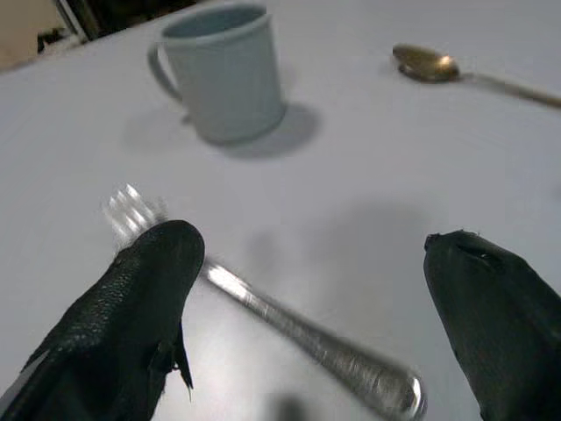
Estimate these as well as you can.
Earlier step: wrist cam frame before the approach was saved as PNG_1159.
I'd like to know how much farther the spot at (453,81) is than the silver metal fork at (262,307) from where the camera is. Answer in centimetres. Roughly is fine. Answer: around 11 centimetres
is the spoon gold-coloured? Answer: Yes, the spoon is gold-coloured.
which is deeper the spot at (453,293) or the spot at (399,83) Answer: the spot at (399,83)
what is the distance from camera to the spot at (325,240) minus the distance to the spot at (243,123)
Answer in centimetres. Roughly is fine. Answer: around -6 centimetres
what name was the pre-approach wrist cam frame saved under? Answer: PNG_1159
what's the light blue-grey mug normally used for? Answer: holding drinks
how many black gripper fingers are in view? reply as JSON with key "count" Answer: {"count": 2}
